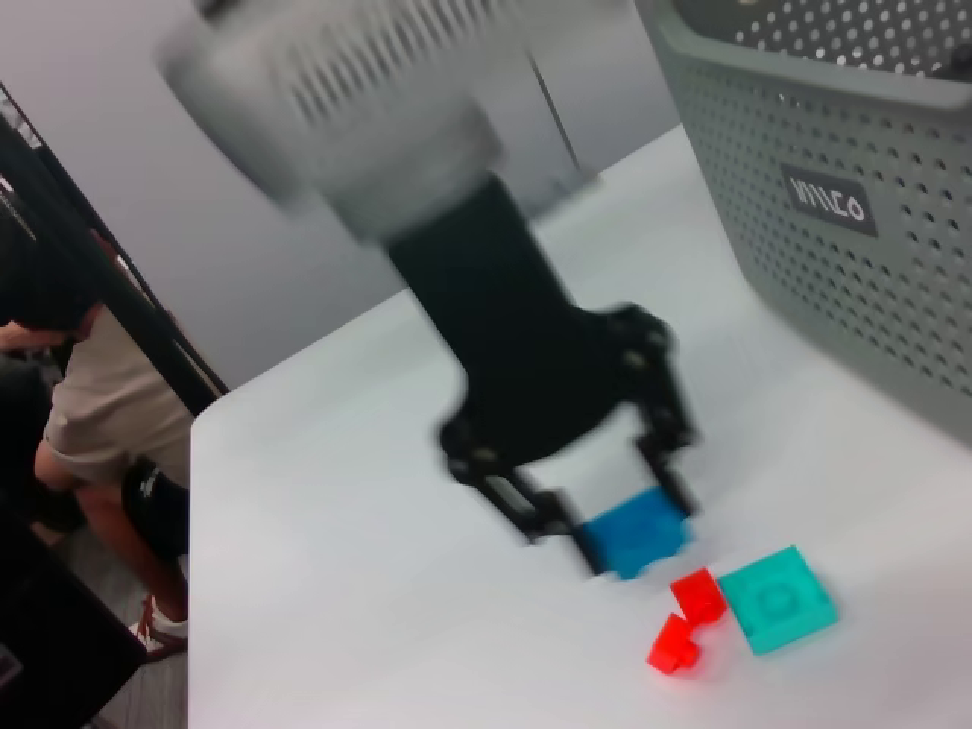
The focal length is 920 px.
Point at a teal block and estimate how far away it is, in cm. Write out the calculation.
Location: (778, 600)
Edges: (736, 618), (818, 581)
Apparent span = sqrt((818 - 736)**2 + (618 - 581)**2) = 90 px
Real span ~ 3.1 cm
Distance = focal length * real span / apparent span = 920 * 3.1 / 90 = 31.7 cm
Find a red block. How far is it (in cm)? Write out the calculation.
Location: (700, 599)
Edges: (688, 575), (711, 621)
Apparent span = sqrt((711 - 688)**2 + (621 - 575)**2) = 51 px
Real span ~ 1.8 cm
Distance = focal length * real span / apparent span = 920 * 1.8 / 51 = 32.5 cm
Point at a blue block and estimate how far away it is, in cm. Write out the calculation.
Location: (643, 532)
Edges: (602, 556), (679, 510)
Apparent span = sqrt((679 - 602)**2 + (556 - 510)**2) = 90 px
Real span ~ 3.5 cm
Distance = focal length * real span / apparent span = 920 * 3.5 / 90 = 35.8 cm
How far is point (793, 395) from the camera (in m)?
0.42
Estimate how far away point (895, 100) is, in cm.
26.1
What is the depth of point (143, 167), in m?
0.78
